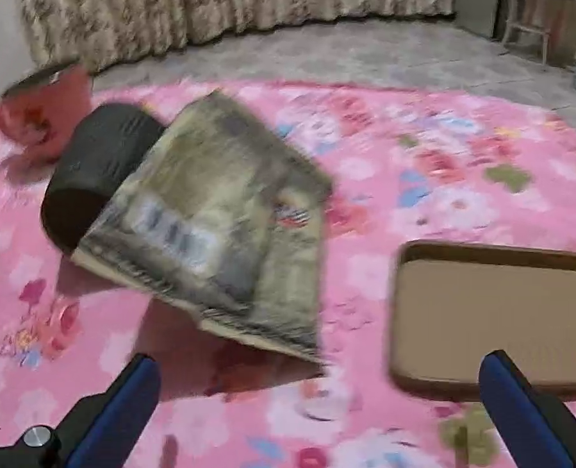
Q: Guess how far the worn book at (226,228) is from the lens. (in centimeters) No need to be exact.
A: 16 cm
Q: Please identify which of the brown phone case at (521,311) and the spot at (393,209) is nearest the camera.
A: the brown phone case at (521,311)
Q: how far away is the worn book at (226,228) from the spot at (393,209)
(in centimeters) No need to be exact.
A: 10 cm
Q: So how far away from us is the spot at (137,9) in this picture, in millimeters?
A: 1775 mm
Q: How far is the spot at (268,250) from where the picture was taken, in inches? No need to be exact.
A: 6 in
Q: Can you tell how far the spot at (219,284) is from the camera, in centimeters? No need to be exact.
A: 14 cm
